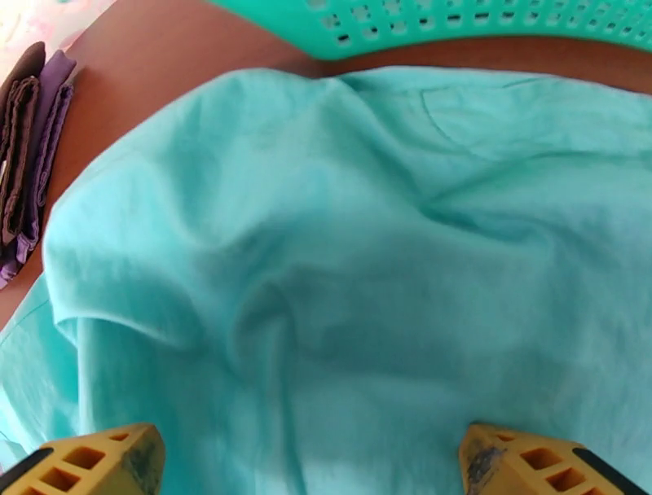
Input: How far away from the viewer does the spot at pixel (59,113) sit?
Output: Close to 21.8 cm.
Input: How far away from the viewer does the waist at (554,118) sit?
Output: Close to 8.3 cm.
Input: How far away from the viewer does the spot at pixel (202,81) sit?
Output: Close to 15.0 cm.
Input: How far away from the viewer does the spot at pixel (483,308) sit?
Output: Close to 9.0 cm.
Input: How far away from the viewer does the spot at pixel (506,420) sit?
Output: Close to 8.4 cm.
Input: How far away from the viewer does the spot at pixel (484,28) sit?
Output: Close to 8.7 cm.
